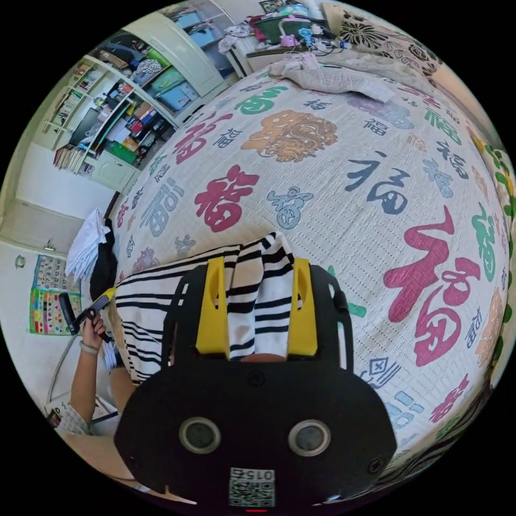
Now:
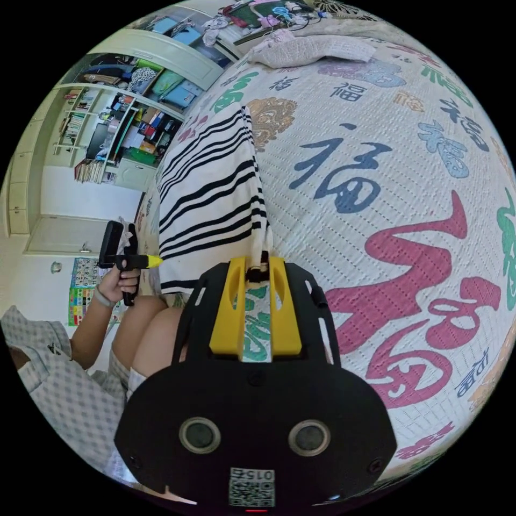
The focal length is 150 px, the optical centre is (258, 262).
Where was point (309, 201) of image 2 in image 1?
[363, 202]
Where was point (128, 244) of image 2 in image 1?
[104, 241]
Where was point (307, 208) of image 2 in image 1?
[363, 207]
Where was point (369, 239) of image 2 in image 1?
[405, 233]
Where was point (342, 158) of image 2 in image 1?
[381, 175]
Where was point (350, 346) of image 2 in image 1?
[403, 313]
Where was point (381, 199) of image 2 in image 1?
[408, 208]
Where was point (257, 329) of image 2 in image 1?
hidden
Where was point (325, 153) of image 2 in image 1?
[369, 170]
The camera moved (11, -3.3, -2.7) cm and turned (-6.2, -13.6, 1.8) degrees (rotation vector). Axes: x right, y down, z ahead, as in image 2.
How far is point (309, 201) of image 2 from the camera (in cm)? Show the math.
Match in image 1: (363, 202)
Lens distortion: too large to triangulate
Estimated depth ≈ 13.6 cm
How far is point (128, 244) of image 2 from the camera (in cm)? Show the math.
Match in image 1: (104, 241)
Lens distortion: too large to triangulate
Estimated depth ≈ 51.3 cm
